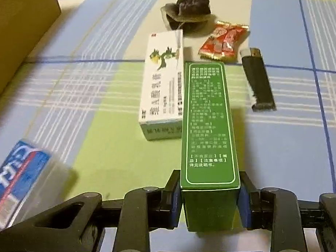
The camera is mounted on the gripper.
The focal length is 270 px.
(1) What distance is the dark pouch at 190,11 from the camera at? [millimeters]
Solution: 319 mm.
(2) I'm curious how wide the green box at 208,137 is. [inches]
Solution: 1.0 in.
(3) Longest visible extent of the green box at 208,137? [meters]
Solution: 0.105 m.
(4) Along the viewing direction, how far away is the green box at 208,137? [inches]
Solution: 5.3 in.
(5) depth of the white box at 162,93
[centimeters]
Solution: 24.3 cm.
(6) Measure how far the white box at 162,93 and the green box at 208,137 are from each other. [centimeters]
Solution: 11.9 cm.
